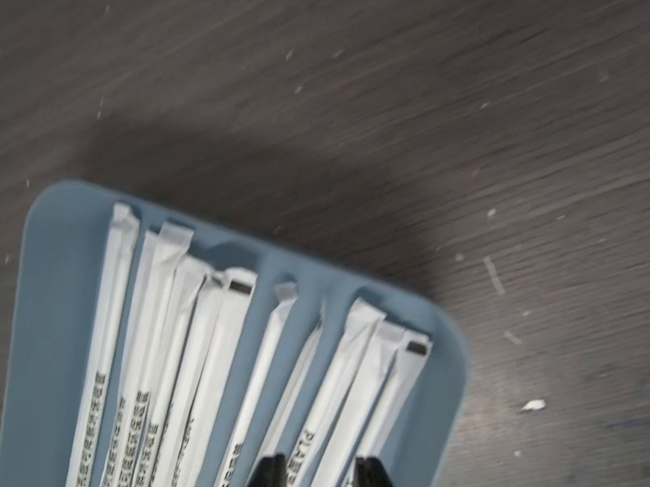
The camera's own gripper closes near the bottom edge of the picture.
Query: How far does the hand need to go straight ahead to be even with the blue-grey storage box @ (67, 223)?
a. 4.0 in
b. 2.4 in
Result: a
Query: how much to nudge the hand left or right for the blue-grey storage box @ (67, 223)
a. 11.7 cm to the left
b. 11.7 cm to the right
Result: a
